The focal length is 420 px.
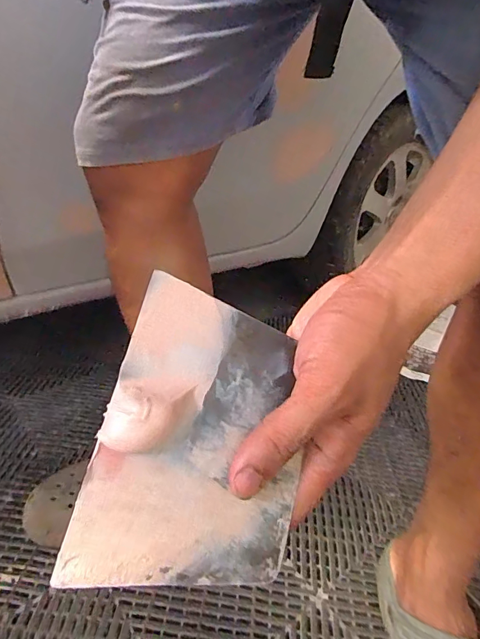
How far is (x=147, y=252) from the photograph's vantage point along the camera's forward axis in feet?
1.477

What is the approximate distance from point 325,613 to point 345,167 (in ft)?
2.699

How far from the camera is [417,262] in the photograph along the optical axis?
0.699 feet

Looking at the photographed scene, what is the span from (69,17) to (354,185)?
70.1cm

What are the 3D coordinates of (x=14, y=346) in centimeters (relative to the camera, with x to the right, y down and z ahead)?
(-49.2, 5.8, 90.7)

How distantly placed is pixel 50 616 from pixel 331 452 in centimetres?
46.3

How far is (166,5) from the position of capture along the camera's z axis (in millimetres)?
354

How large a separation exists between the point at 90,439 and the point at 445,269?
0.644 meters

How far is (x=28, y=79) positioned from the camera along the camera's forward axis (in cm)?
48.8

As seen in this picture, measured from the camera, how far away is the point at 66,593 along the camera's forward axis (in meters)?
0.490

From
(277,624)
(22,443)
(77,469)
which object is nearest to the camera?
(277,624)

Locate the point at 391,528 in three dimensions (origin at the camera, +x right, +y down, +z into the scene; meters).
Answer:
(0.225, 0.310, 0.618)

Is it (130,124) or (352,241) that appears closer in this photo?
(130,124)

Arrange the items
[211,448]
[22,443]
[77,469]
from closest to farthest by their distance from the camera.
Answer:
1. [211,448]
2. [77,469]
3. [22,443]

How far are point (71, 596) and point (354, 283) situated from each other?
50.7 centimetres

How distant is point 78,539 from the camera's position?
0.184 meters

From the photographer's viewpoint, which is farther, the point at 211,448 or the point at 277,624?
the point at 277,624

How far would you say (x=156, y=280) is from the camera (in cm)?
21.4

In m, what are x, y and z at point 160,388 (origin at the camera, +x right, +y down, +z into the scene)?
(-0.038, 0.033, 0.201)

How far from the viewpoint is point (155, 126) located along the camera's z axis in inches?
14.67

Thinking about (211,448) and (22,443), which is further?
(22,443)

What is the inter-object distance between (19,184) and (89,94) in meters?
0.216

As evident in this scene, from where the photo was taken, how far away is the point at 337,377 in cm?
18.2
